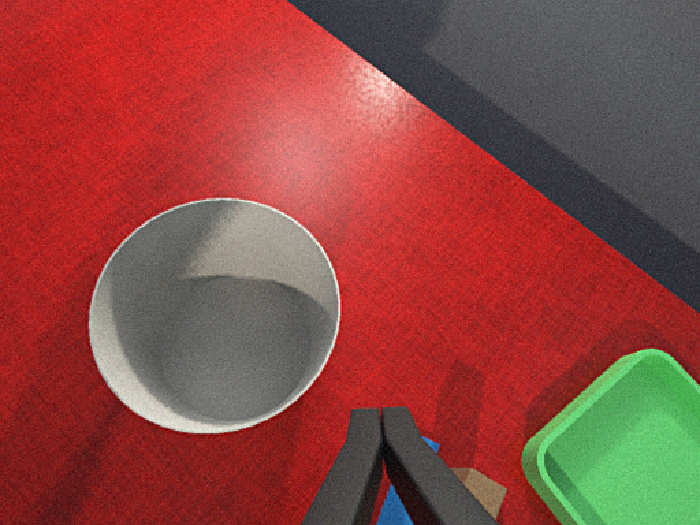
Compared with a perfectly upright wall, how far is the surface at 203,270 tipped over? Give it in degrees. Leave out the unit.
9

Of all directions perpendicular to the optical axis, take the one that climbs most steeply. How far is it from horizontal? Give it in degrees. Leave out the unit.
23

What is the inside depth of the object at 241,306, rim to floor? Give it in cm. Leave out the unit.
9

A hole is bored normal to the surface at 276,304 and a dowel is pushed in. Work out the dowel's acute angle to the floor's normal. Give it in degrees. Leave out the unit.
0

